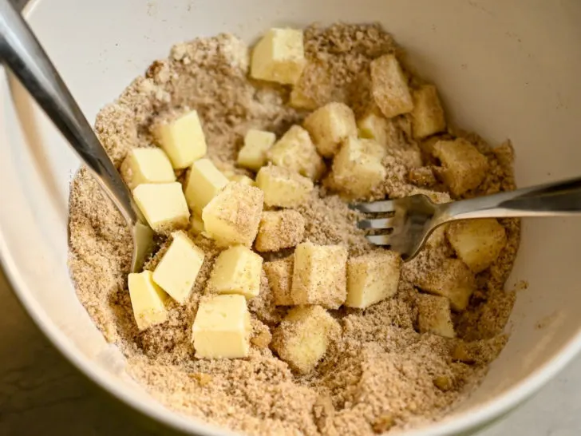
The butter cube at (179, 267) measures 0.013 m across.
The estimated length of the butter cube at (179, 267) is 0.020 m.
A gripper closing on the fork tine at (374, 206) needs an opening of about 0.003 m.
